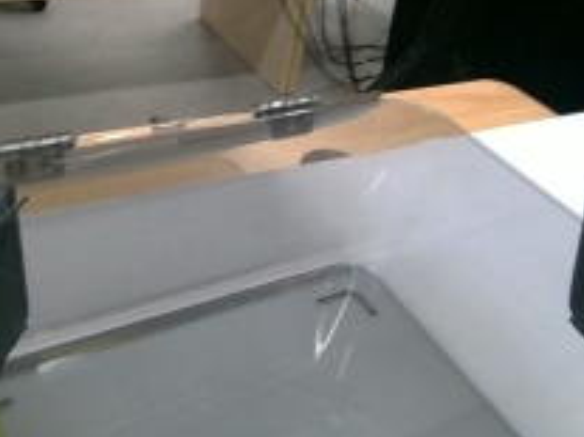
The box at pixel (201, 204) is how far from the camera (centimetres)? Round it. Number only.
25
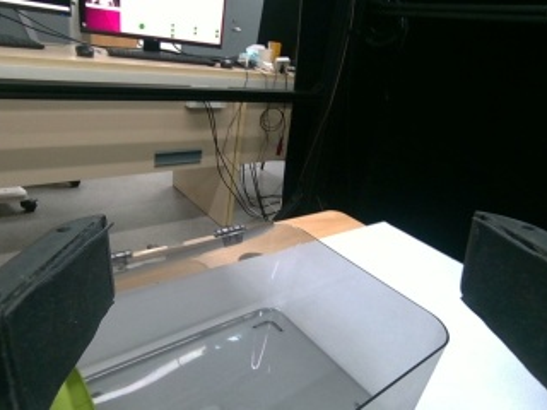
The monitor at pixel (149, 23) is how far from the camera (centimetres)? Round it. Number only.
152
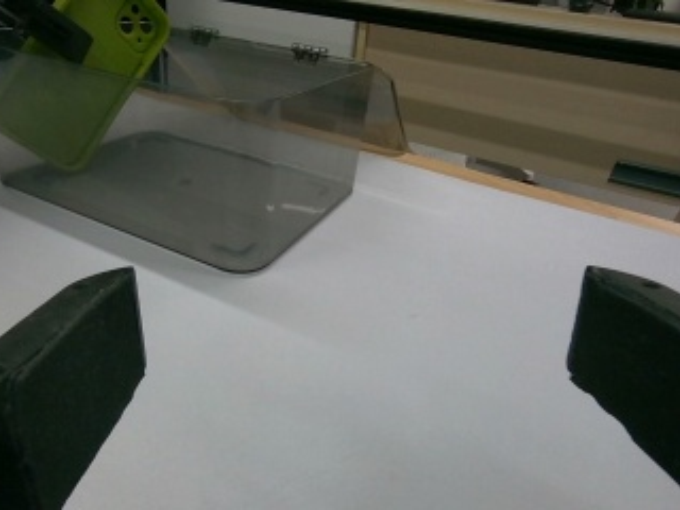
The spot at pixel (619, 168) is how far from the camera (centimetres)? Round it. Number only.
130
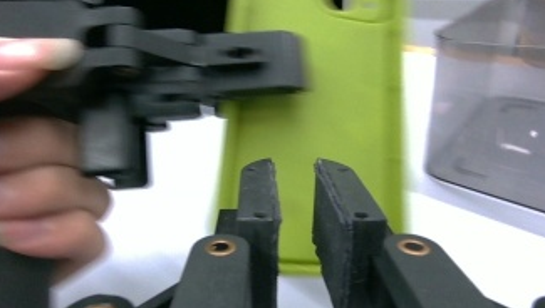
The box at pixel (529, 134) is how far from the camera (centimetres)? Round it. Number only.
21
